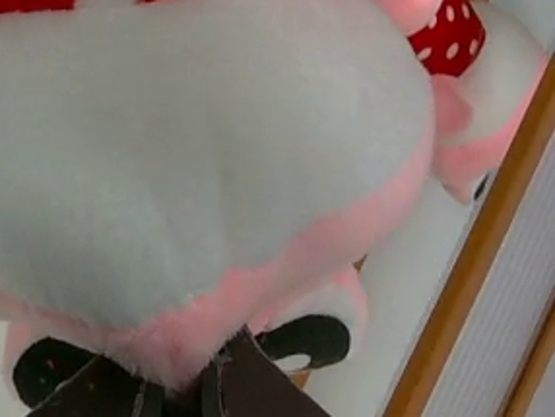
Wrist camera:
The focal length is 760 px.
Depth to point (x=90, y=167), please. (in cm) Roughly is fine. 10 cm
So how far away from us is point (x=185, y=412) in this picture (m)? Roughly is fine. 0.10 m
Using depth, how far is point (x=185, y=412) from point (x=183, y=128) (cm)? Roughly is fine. 4 cm
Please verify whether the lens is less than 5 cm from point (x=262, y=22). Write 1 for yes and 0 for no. 0
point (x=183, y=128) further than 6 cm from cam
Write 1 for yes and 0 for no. 1
